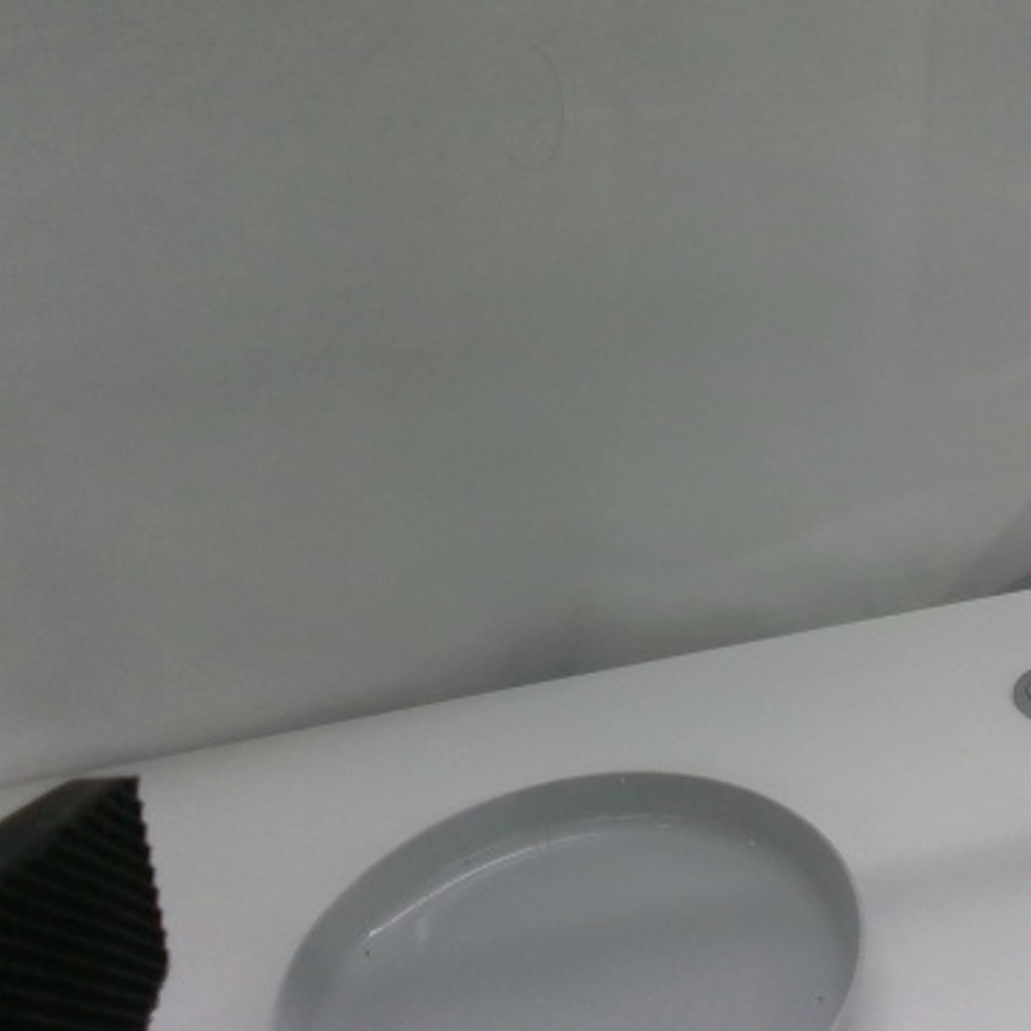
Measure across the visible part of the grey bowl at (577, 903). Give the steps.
Actual span ≈ 18.1 cm
Edge pixels: (336, 902), (857, 902)
Apparent span = 857 − 336 = 521 px
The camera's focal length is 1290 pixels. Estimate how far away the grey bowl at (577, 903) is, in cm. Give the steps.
Distance = focal length × actual span / apparent span = 1290 × 18.1 / 521 = 44.8 cm
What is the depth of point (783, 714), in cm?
56.2
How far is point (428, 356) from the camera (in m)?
0.577
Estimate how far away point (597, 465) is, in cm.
60.8
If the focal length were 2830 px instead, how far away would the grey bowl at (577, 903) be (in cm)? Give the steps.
Distance = focal length × actual span / apparent span = 2830 × 18.1 / 521 = 98.3 cm
